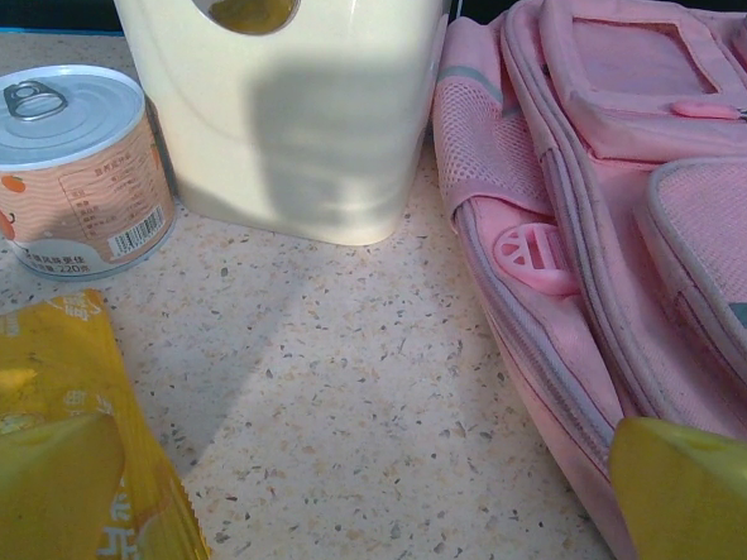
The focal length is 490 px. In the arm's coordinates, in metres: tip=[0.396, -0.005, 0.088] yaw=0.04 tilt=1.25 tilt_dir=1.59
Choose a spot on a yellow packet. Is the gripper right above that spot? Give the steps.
Yellow packet: at (41, 364)
Going straight down, the gripper lands at: (347, 554)
Error right in the picture ≈ -0.089 m
Error up in the picture ≈ 0.033 m
Picture right, in the arm's axes = (cos(yaw), sin(yaw)) = (cos(0.04), sin(0.04)) = (0.999, 0.040)
Picture up, in the arm's axes = (-sin(yaw), cos(yaw)) = (-0.040, 0.999)
Move = error right × picture right + error up × picture up = -0.089 × (0.999, 0.040) + 0.033 × (-0.040, 0.999) = (-0.090, 0.029) m
New position = tip + move = (0.396, -0.005) + (-0.090, 0.029) = (0.306, 0.024) m
Distance to move = √((-0.090)² + 0.029²) = 0.095 m
Lined up (within 0.02 m)? 0.095 ≥ 0.02, so no
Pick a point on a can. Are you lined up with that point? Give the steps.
Can: at (54, 147)
Going straight down, the gripper lands at: (347, 554)
Error right in the picture ≈ -0.116 m
Error up in the picture ≈ 0.115 m
Picture right, in the arm's axes = (cos(yaw), sin(yaw)) = (cos(0.04), sin(0.04)) = (0.999, 0.040)
Picture up, in the arm's axes = (-sin(yaw), cos(yaw)) = (-0.040, 0.999)
Move = error right × picture right + error up × picture up = -0.116 × (0.999, 0.040) + 0.115 × (-0.040, 0.999) = (-0.120, 0.110) m
New position = tip + move = (0.396, -0.005) + (-0.120, 0.110) = (0.276, 0.105) m
Distance to move = √((-0.120)² + 0.110²) = 0.163 m
Lined up (within 0.02 m)? 0.163 ≥ 0.02, so no
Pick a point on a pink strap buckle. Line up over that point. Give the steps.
Pink strap buckle: at (528, 252)
Going straight down, the gripper lands at: (347, 554)
Error right in the picture ≈ 0.067 m
Error up in the picture ≈ 0.100 m
Picture right, in the arm's axes = (cos(yaw), sin(yaw)) = (cos(0.04), sin(0.04)) = (0.999, 0.040)
Picture up, in the arm's axes = (-sin(yaw), cos(yaw)) = (-0.040, 0.999)
Move = error right × picture right + error up × picture up = 0.067 × (0.999, 0.040) + 0.100 × (-0.040, 0.999) = (0.063, 0.103) m
New position = tip + move = (0.396, -0.005) + (0.063, 0.103) = (0.459, 0.098) m
Distance to move = √(0.063² + 0.103²) = 0.121 m
Lined up before moving (within 0.02 m)? 0.121 ≥ 0.02, so no
